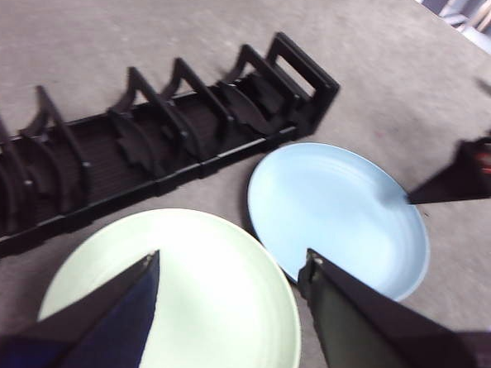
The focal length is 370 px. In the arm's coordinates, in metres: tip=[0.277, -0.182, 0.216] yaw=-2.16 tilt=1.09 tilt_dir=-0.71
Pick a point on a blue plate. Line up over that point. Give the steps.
Blue plate: pixel (338, 215)
Spot straight below the gripper: below the picture
Error right in the picture ≈ 0.166 m
Error up in the picture ≈ 0.188 m
Picture right, in the arm's axes = (cos(yaw), sin(yaw)) = (cos(-2.16), sin(-2.16)) = (-0.556, -0.831)
Picture up, in the arm's axes = (-sin(yaw), cos(yaw)) = (0.831, -0.556)
Move = error right × picture right + error up × picture up = 0.166 × (-0.556, -0.831) + 0.188 × (0.831, -0.556) = (0.064, -0.242) m
Target = tip + move = (0.277, -0.182) + (0.064, -0.242) = (0.341, -0.424) m
Distance to move = √(0.064² + (-0.242)²) = 0.250 m
Lined up to begin with (within 0.02 m)? 0.250 ≥ 0.02, so no
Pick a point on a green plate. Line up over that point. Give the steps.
Green plate: pixel (211, 293)
Spot straight below the gripper: below the picture
Error right in the picture ≈ 0.023 m
Error up in the picture ≈ 0.081 m
Picture right, in the arm's axes = (cos(yaw), sin(yaw)) = (cos(-2.16), sin(-2.16)) = (-0.556, -0.831)
Picture up, in the arm's axes = (-sin(yaw), cos(yaw)) = (0.831, -0.556)
Move = error right × picture right + error up × picture up = 0.023 × (-0.556, -0.831) + 0.081 × (0.831, -0.556) = (0.055, -0.064) m
Target = tip + move = (0.277, -0.182) + (0.055, -0.064) = (0.332, -0.246) m
Distance to move = √(0.055² + (-0.064)²) = 0.084 m
Lined up to begin with (within 0.02 m)? 0.084 ≥ 0.02, so no
